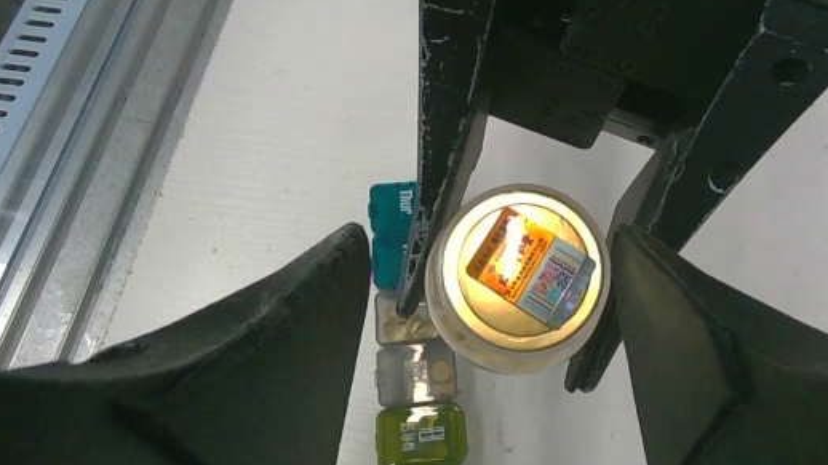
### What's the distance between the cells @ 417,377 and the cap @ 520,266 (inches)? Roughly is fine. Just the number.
7

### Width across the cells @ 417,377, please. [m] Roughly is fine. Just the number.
0.04

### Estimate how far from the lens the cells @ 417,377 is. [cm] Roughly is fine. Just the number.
30

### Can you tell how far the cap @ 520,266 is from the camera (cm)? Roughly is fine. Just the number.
14

